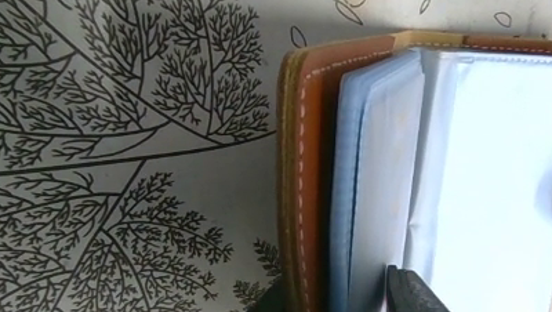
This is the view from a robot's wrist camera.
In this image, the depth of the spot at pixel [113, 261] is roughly 14 centimeters.
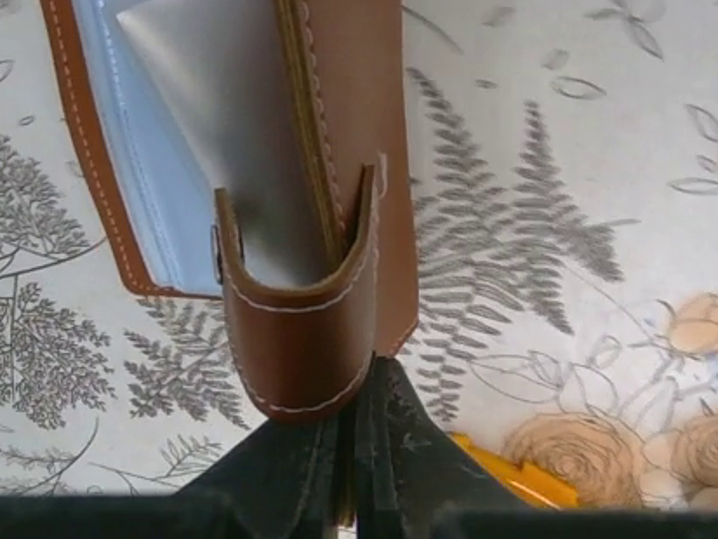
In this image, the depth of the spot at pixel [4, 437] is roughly 26 centimeters.
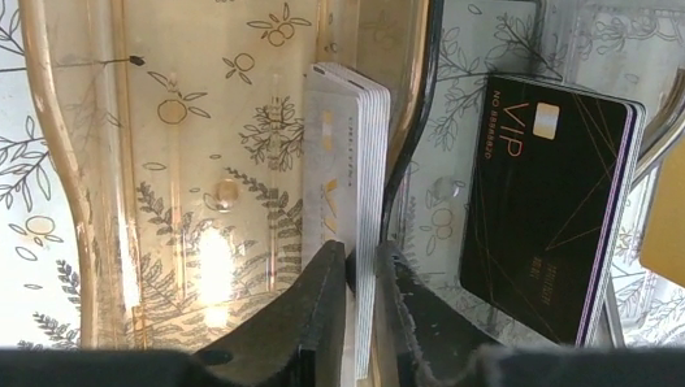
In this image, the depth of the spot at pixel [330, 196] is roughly 16 centimeters.
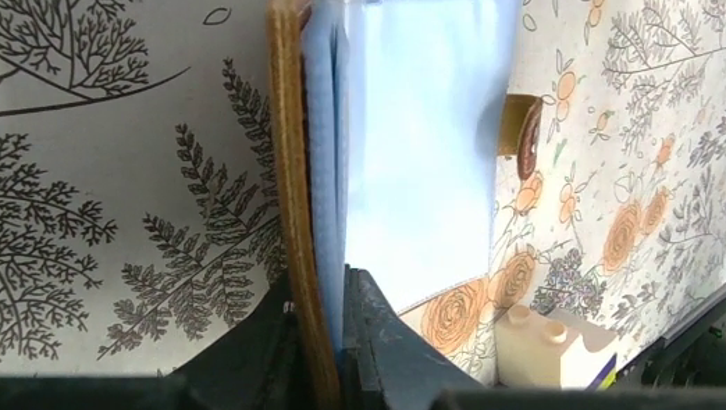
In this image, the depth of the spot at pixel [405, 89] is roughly 15 centimeters.
